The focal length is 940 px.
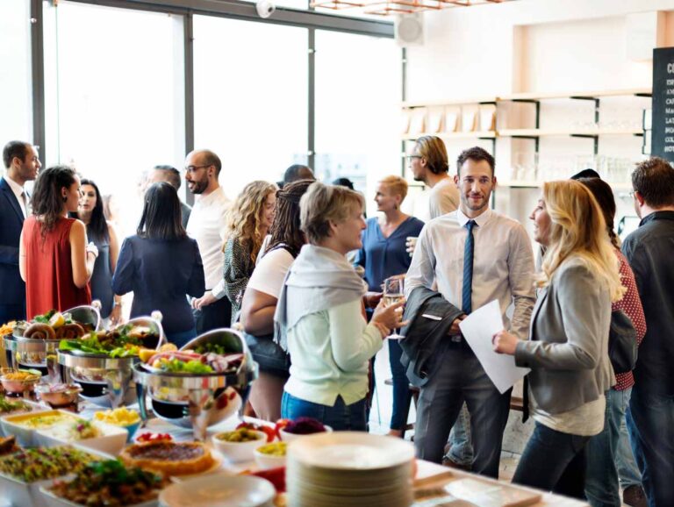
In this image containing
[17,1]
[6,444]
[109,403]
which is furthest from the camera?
[17,1]

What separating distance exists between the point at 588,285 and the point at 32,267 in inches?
111

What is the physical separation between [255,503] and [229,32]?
6647 millimetres

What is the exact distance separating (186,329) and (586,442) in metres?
2.30

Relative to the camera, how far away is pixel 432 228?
12.2ft

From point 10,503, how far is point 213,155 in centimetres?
359

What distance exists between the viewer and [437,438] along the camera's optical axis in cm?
361

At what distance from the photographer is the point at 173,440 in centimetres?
254

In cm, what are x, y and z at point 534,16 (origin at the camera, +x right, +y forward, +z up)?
(177, 847, 213)

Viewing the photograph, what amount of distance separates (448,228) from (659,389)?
1.14 meters

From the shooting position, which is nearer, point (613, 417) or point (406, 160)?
point (613, 417)

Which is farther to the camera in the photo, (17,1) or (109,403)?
(17,1)

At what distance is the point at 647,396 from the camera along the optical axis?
3939 millimetres

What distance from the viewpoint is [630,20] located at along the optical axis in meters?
7.79

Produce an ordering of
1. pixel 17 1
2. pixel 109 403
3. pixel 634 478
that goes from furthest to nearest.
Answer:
pixel 17 1, pixel 634 478, pixel 109 403

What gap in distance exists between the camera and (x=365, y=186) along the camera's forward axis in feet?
32.2

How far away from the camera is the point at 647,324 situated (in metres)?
3.90

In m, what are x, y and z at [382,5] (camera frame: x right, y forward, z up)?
(0.44, 9.21, 2.42)

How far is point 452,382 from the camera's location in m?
3.56

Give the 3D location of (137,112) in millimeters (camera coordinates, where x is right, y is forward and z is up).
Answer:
(-1623, 7664, 1145)

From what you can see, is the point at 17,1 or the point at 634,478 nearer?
the point at 634,478

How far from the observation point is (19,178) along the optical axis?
5.27m

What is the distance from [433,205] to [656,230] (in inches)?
60.5
